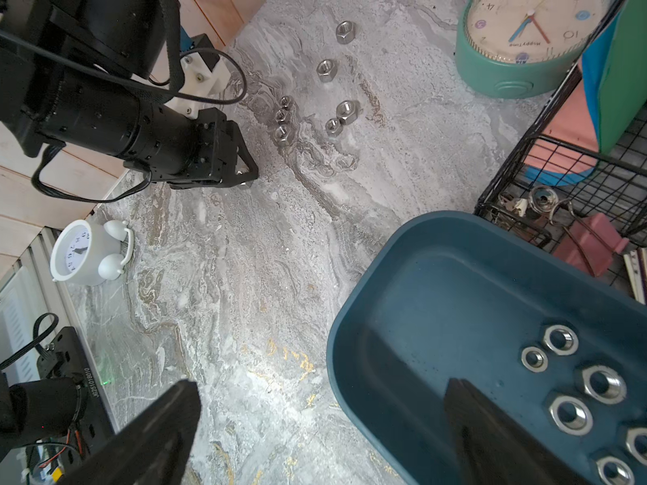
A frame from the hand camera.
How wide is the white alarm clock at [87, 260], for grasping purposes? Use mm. 117 mm.
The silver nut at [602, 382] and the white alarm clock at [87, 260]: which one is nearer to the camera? The silver nut.
